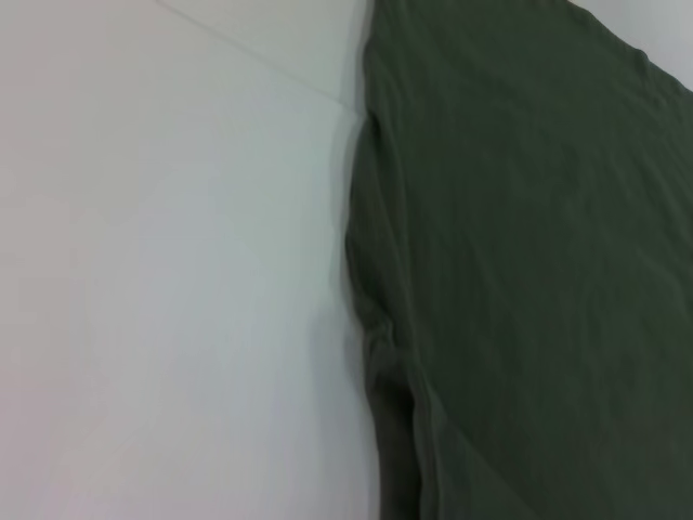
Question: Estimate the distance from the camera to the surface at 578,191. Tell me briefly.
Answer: Maybe 390 millimeters.

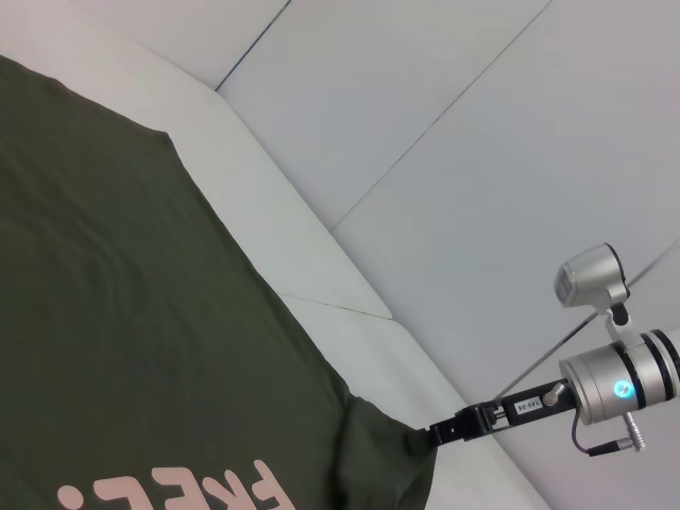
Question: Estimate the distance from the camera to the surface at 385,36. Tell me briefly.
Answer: Maybe 1059 millimeters.

